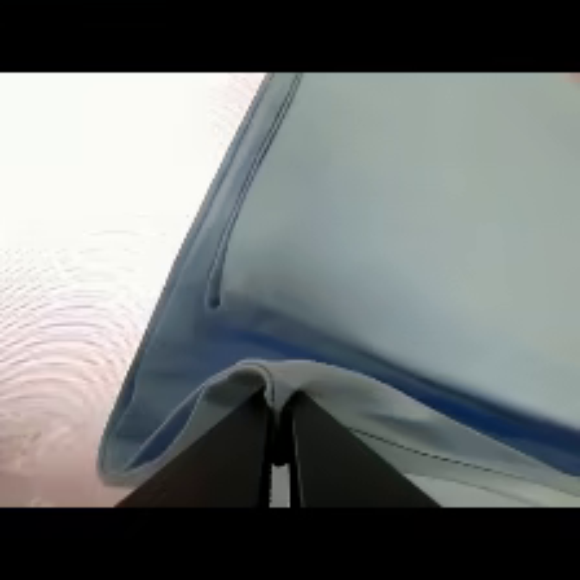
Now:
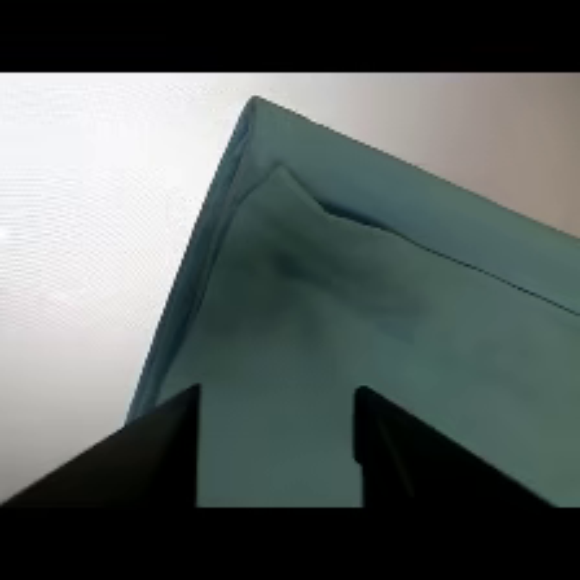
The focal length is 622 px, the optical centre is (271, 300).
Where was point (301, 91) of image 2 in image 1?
out of view
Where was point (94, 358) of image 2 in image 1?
[158, 151]
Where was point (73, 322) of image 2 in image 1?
[143, 98]
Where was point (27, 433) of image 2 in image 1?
[63, 230]
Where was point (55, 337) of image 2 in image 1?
[119, 112]
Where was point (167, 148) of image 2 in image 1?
out of view
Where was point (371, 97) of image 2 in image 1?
out of view
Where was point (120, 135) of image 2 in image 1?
out of view
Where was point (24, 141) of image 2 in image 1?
out of view
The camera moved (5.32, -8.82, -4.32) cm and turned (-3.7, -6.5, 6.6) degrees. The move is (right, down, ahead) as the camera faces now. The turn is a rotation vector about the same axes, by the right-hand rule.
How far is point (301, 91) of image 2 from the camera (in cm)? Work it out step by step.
Match in image 1: out of view, so can't triangulate
Estimated depth ≈ 25.8 cm
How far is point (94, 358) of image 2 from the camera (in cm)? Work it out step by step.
Match in image 1: (158, 151)
Lens distortion: small
Corrected for the turn = (158, 151) rotated by (3.7, 6.5, -6.6) degrees = (210, 121)
Parallax in y = 121 - 358 = -237 px
Pixels from centre = 121 - 300 = -179 px
Depth = (focal length * move down - pixels from centre * move ahead) / parallax = (622 * (-8.82) - (-179) * (-4.32)) / (-237) = (-5486.04 - 773.28) / (-237) = -6259.32 / (-237) = 26.4 cm
